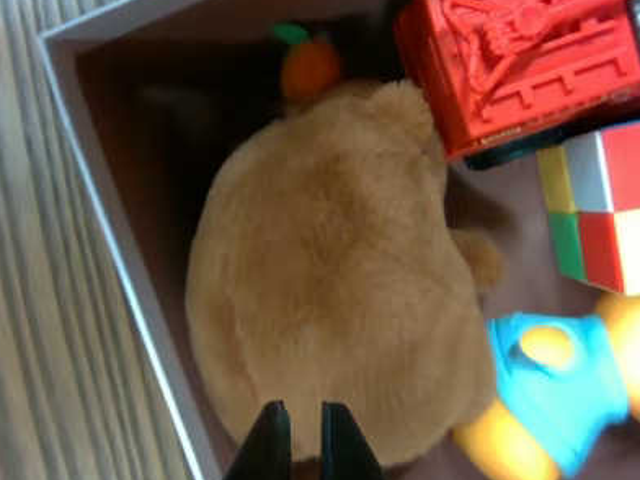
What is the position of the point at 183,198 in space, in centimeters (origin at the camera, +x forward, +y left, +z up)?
(18.7, 4.8, 1.5)

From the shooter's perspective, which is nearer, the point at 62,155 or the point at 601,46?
the point at 601,46

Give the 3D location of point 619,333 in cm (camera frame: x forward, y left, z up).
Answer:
(16.8, -9.4, -3.0)

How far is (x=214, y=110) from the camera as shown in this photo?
200mm

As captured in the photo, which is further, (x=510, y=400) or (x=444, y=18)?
(x=510, y=400)

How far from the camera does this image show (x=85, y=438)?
0.221 m

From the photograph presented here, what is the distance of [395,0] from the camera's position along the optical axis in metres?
0.163

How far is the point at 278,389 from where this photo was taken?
0.125 metres

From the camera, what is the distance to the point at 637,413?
171 mm

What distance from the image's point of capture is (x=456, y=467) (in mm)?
201

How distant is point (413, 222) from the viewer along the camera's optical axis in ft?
0.415

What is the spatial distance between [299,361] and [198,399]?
0.027 meters

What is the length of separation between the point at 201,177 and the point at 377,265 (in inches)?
3.92

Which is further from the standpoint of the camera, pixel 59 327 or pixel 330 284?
pixel 59 327

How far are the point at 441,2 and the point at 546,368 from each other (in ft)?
0.364

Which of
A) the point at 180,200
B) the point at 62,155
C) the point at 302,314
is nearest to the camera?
the point at 302,314

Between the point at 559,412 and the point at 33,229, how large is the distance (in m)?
0.206

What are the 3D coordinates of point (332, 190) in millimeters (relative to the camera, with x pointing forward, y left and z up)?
(126, -3, 12)

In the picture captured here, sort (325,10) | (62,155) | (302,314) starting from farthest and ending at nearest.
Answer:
(62,155), (325,10), (302,314)

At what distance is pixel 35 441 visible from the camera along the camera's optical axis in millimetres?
222

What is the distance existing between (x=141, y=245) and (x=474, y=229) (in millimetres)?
128

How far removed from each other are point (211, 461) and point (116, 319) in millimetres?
111

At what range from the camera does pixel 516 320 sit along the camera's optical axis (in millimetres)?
175
